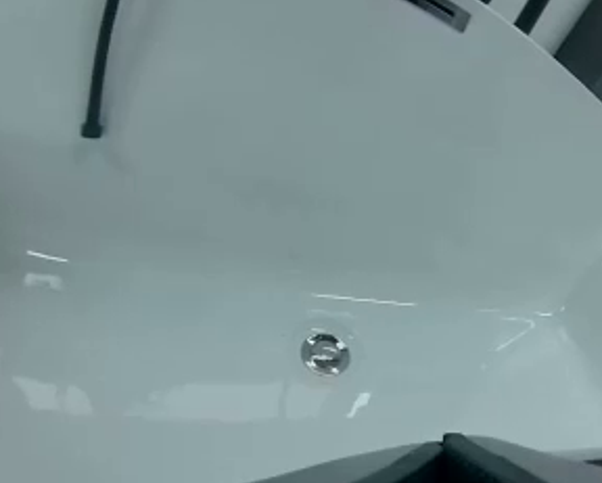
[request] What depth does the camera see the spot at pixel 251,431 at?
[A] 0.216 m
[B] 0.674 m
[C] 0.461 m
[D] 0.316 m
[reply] [D]
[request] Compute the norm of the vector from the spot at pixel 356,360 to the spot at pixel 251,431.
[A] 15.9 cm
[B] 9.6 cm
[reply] [A]
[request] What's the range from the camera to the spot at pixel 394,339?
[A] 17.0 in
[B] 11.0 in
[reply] [A]
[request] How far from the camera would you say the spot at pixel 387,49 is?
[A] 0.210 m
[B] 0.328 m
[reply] [B]
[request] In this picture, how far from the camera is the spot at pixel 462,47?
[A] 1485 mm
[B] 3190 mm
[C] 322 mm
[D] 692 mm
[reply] [C]
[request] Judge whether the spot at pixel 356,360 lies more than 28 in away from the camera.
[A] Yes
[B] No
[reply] [B]
